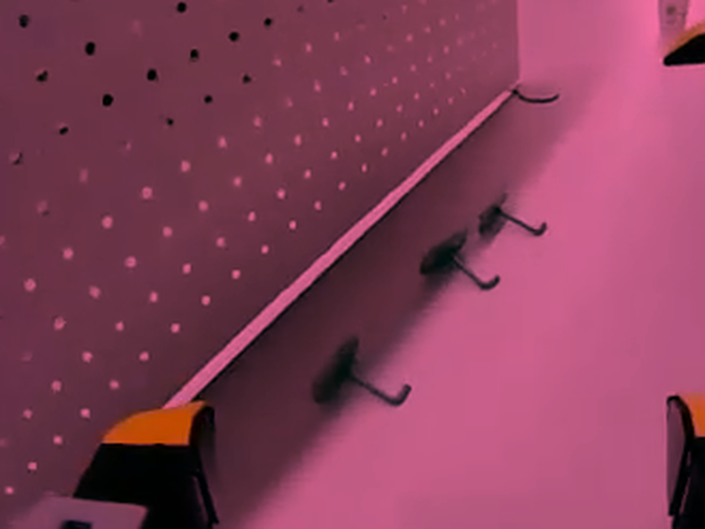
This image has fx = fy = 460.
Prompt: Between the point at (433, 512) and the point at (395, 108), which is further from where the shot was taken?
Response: the point at (395, 108)

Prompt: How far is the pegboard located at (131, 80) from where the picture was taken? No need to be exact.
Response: approximately 0.18 m

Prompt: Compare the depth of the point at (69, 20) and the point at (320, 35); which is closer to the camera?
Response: the point at (69, 20)

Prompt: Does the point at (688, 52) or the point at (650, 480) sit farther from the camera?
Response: the point at (688, 52)

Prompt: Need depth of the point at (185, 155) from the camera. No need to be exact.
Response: approximately 0.22 m

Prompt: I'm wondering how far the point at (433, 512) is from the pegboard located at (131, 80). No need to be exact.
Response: approximately 0.25 m

